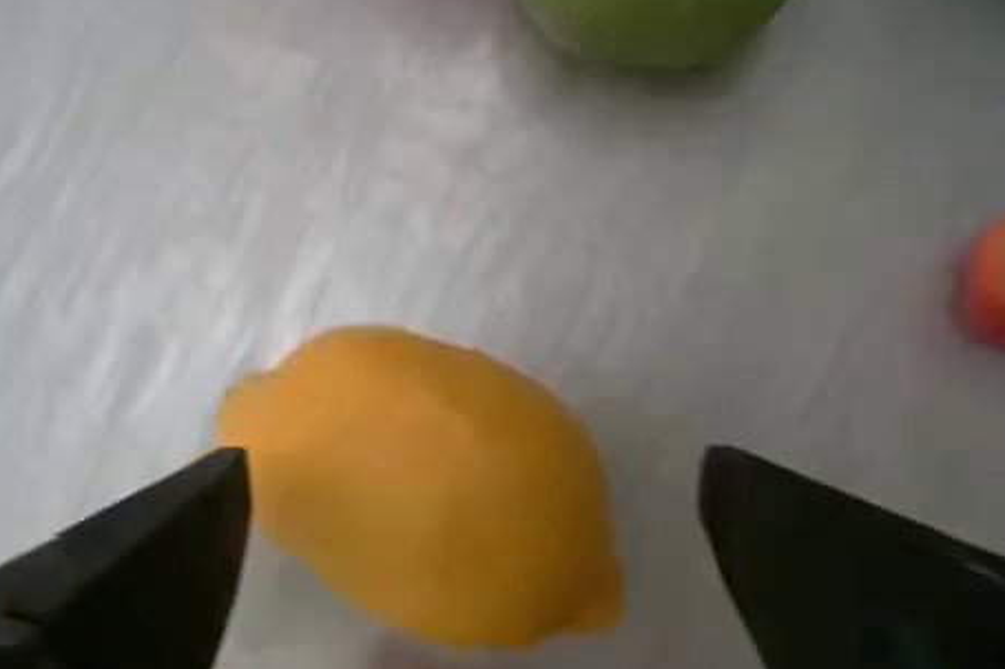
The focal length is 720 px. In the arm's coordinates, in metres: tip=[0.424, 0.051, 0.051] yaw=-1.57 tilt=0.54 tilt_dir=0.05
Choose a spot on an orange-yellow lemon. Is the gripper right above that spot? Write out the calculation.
Orange-yellow lemon: pixel (421, 486)
Going straight down, the gripper lands at: (476, 484)
Gap right in the image ≈ -0.009 m
Gap up in the image ≈ 0.000 m
Image right, in the arm's axes = (cos(yaw), sin(yaw)) = (cos(-1.57), sin(-1.57)) = (0.001, -1.000)
Image up, in the arm's axes = (-sin(yaw), cos(yaw)) = (1.000, 0.001)
Move = gap right · image right + gap up · image up = -0.009 · (0.001, -1.000) + 0.000 · (1.000, 0.001) = (0.000, 0.009) m
Goal = tip + move = (0.424, 0.051) + (0.000, 0.009) = (0.424, 0.060) m
Length of the move = √(0.000² + 0.009²) = 0.009 m
Lined up (within 0.02 m)? 0.009 < 0.02, so yes
